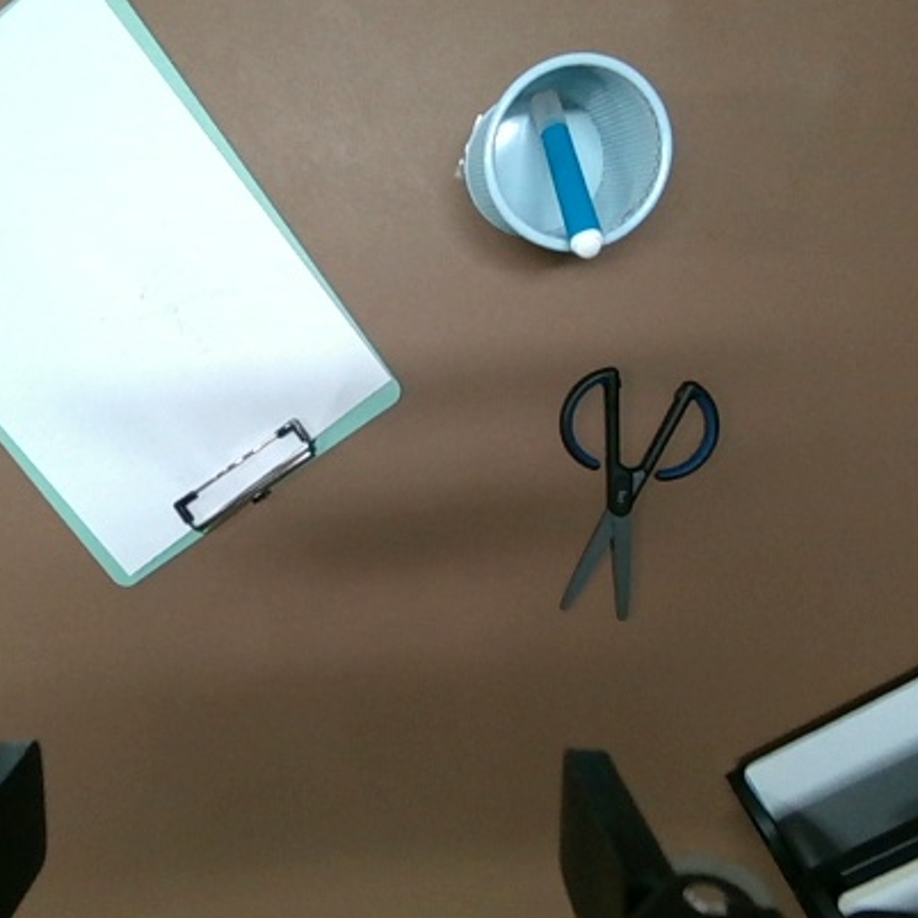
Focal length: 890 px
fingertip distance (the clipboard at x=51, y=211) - 44.0 centimeters
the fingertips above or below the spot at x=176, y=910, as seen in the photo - above
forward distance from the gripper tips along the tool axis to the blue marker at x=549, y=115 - 33.4 centimeters
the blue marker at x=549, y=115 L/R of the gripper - right
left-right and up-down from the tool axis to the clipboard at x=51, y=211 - 17.2 centimeters left, 15.7 centimeters up
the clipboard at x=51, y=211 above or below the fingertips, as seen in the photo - above
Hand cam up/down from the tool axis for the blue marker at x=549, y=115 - up
